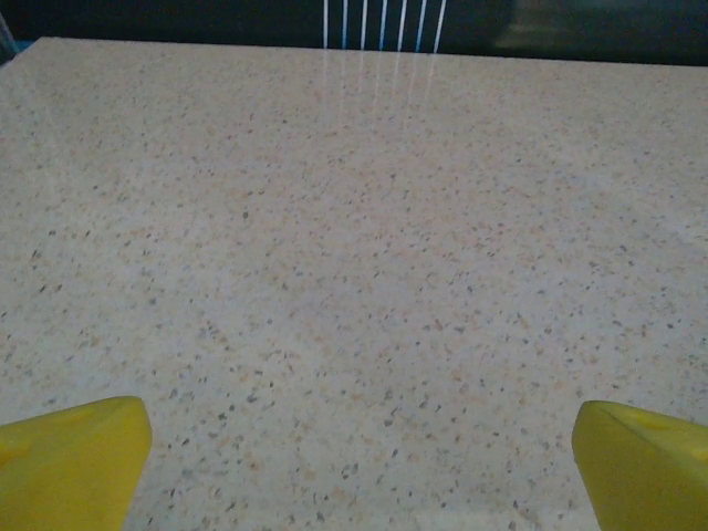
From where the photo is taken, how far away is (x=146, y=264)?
0.213 meters

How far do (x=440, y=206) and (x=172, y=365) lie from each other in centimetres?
16.7

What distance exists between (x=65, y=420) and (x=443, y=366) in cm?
13.8

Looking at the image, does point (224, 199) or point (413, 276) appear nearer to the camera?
point (413, 276)

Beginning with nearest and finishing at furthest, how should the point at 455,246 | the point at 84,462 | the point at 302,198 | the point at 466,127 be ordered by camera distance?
1. the point at 84,462
2. the point at 455,246
3. the point at 302,198
4. the point at 466,127

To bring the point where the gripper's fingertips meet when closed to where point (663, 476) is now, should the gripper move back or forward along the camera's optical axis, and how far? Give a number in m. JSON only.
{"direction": "back", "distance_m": 0.026}

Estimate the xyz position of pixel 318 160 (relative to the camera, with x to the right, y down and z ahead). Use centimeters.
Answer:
(-2.3, -6.8, 28.2)

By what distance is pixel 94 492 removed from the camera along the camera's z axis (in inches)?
2.99

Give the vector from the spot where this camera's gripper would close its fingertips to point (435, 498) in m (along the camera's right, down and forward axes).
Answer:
(0.027, 0.046, 0.053)

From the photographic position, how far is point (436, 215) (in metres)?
0.250

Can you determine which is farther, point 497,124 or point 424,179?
point 497,124

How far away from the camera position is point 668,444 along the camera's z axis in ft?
0.229

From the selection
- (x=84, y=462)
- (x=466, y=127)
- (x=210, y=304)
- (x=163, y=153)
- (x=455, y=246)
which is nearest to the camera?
(x=84, y=462)

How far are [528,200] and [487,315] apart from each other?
10.0 cm

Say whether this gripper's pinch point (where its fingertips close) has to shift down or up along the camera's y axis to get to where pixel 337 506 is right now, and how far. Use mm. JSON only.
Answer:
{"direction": "down", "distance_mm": 47}

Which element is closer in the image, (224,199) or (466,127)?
(224,199)

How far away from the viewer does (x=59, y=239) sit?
222mm

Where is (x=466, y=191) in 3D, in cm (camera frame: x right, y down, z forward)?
(7.0, -4.5, 26.7)

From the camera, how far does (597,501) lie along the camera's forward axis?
85 mm

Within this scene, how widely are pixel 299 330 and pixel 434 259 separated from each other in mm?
81

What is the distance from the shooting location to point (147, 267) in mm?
212

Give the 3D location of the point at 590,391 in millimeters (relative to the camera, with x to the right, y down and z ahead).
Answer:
(98, 52, 177)

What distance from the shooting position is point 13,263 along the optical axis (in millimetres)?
209

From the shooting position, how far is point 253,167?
0.274 metres

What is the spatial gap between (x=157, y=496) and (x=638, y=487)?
14.0 cm

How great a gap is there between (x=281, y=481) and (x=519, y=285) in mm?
142

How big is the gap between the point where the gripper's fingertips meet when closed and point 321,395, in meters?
0.080
